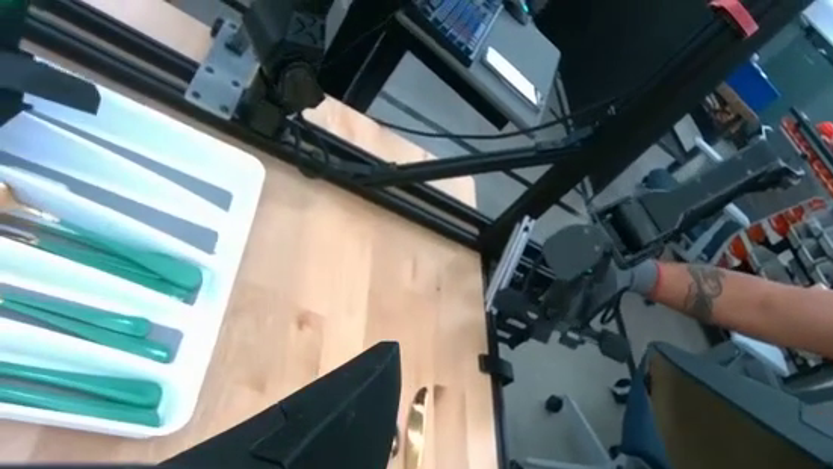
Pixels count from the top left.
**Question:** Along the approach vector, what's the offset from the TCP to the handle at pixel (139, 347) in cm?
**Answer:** 25.2 cm

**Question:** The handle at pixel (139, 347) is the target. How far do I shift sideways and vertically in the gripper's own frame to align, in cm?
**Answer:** 29.3 cm to the left; 13.2 cm down

